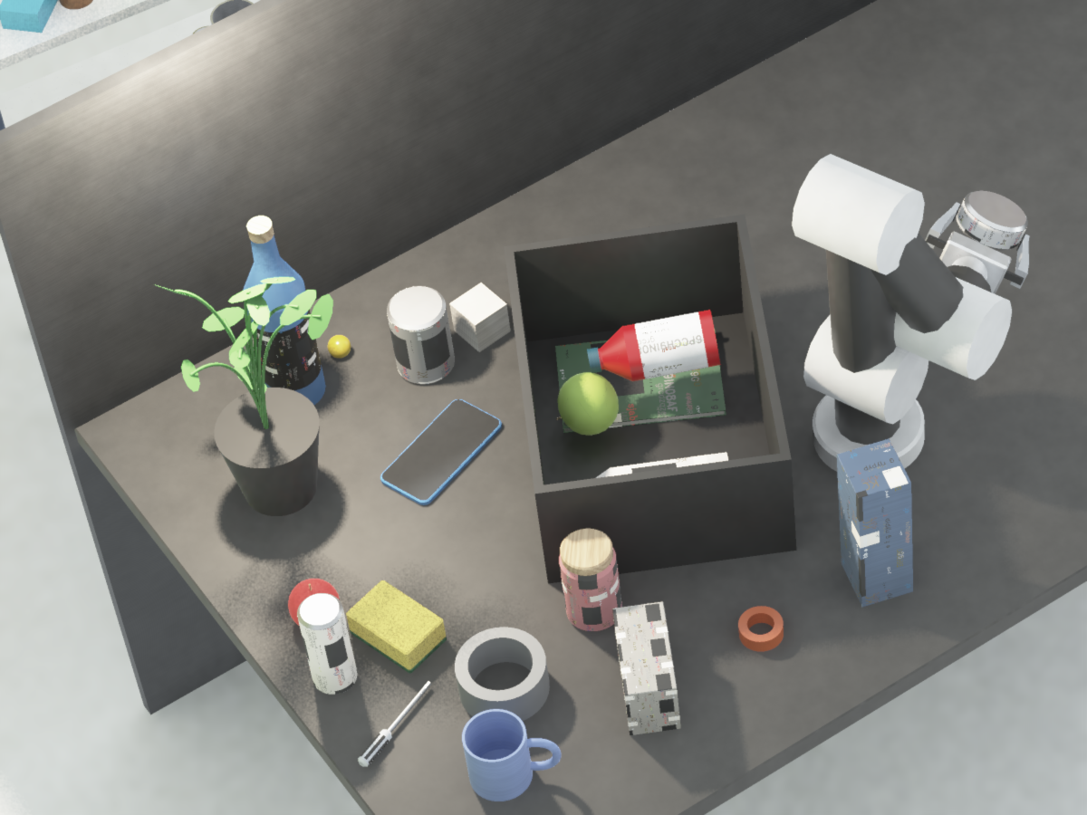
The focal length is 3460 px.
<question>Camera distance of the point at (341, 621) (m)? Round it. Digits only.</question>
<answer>4.0</answer>
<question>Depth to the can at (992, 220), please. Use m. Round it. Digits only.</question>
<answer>4.3</answer>
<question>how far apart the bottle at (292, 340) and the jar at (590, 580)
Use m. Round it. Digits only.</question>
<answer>0.5</answer>
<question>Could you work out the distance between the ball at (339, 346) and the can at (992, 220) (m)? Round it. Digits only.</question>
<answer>0.8</answer>
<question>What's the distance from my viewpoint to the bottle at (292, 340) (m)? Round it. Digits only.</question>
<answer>4.3</answer>
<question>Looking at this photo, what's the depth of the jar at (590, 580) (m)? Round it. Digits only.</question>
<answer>4.0</answer>
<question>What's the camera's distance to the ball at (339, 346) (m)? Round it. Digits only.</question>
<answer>4.4</answer>
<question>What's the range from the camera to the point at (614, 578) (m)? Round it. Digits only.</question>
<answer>4.0</answer>
